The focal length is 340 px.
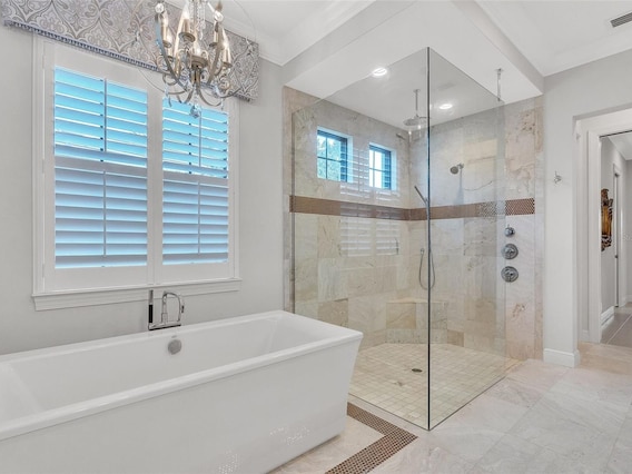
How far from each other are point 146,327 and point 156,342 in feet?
1.04

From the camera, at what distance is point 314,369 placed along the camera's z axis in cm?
178

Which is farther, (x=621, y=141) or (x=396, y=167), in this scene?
(x=621, y=141)

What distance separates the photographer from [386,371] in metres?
2.90

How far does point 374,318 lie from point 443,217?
51.1 inches

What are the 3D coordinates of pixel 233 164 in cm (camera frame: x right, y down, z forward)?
(-66, -58, 264)

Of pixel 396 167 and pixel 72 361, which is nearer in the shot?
pixel 72 361

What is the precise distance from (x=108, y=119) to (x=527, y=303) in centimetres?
375

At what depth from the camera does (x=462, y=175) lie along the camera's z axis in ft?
9.36

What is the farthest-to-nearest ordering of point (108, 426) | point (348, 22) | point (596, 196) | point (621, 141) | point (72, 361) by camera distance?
point (621, 141) → point (596, 196) → point (348, 22) → point (72, 361) → point (108, 426)

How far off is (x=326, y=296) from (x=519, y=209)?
203cm

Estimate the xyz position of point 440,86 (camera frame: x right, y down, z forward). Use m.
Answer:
(0.87, -1.06, 2.40)

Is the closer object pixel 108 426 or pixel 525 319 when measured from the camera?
pixel 108 426

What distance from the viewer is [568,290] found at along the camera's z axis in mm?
3039

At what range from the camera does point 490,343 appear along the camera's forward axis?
294 centimetres

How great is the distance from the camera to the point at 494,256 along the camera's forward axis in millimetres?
3011

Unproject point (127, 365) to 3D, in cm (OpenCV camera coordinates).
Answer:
(-106, 72, 186)

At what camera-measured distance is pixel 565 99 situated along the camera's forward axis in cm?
306

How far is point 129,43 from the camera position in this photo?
2078 millimetres

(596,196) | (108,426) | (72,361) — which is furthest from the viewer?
(596,196)

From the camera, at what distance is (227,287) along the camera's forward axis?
2.60 meters

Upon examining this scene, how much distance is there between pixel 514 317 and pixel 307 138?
2.63m

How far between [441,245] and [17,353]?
280cm
